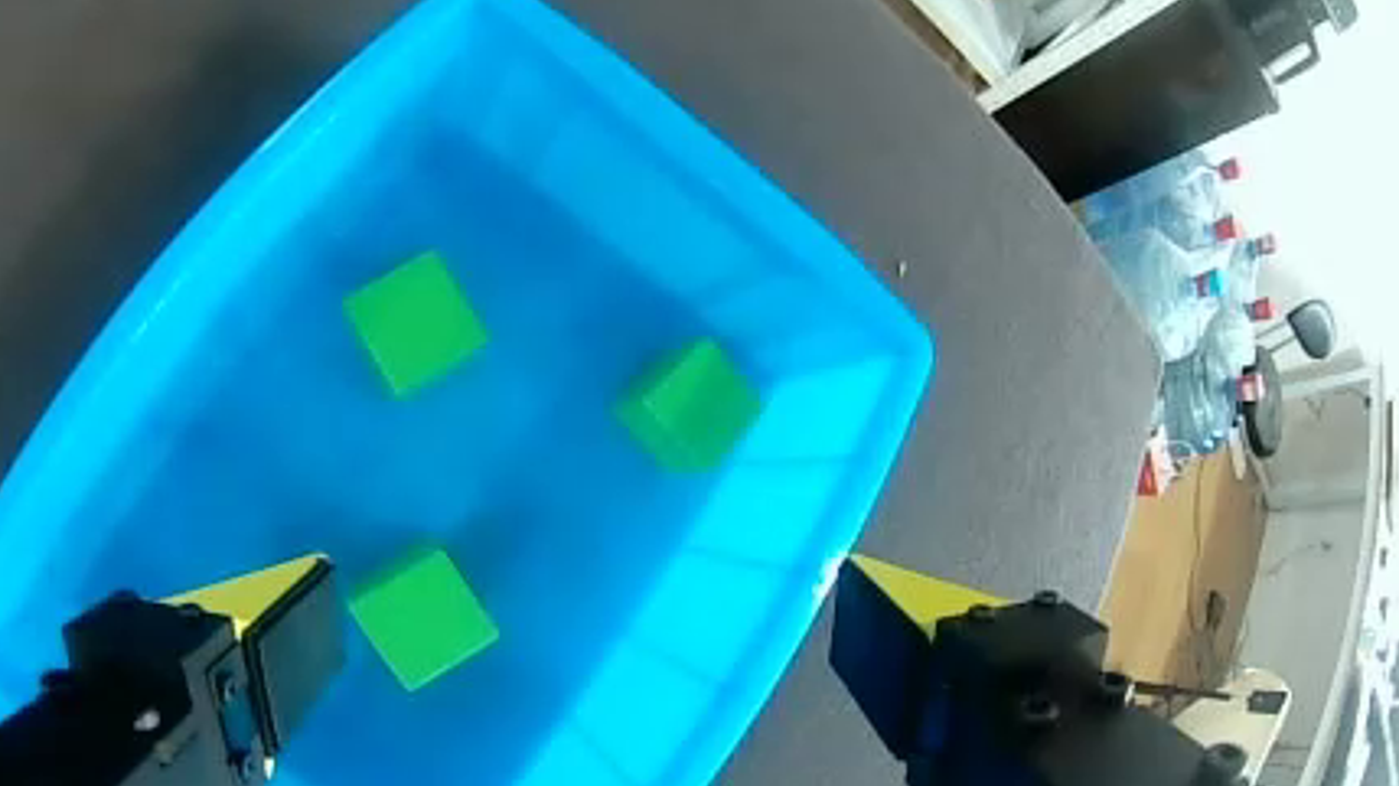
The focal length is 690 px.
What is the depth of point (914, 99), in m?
0.30
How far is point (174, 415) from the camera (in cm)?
16.5
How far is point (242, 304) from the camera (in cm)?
17.0
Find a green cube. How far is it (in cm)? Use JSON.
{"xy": [412, 317], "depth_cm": 17.4}
